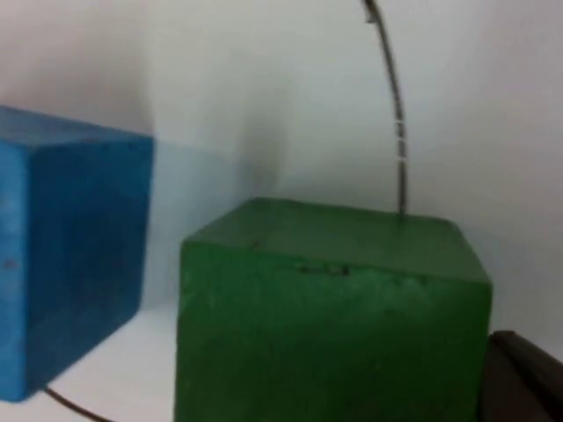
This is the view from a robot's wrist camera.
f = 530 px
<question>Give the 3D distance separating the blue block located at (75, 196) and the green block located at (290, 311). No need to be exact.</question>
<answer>55 mm.</answer>
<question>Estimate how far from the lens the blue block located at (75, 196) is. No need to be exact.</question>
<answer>116 mm.</answer>
